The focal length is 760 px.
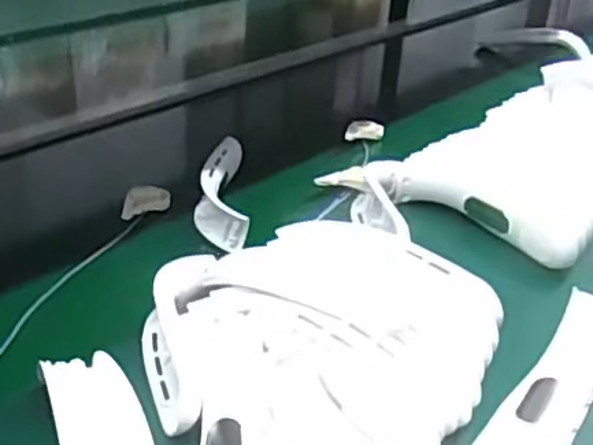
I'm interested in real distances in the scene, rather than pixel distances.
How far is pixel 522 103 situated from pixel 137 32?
1.527m

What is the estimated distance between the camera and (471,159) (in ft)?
2.834

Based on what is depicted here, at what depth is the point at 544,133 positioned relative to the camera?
3.125 feet

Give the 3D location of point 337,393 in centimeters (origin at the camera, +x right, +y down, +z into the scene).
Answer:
(2.7, 11.3, 50.3)

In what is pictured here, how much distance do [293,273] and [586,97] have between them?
59.6cm

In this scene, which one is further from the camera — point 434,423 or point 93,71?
point 93,71

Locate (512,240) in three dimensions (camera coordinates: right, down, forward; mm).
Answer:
(210, 18, 760)

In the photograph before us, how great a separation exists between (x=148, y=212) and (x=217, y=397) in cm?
33.6

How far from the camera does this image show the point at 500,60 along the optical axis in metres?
1.558

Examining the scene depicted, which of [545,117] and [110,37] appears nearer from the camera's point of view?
[545,117]

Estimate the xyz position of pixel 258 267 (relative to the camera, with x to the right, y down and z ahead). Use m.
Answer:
(-0.031, 0.037, 0.615)

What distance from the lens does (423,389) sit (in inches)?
19.80

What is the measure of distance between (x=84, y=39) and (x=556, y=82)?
1.452 m

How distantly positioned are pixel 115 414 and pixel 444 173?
488 mm

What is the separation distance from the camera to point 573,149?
0.921 metres

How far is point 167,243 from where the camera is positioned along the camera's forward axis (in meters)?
0.742

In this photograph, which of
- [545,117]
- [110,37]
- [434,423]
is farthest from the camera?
[110,37]

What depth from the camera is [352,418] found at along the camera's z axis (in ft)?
1.624

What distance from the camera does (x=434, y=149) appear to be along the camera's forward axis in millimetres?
889

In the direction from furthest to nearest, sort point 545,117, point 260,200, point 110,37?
point 110,37 → point 545,117 → point 260,200

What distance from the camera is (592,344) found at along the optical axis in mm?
576

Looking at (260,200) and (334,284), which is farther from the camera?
(260,200)

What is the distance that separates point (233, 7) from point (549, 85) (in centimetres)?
165.8
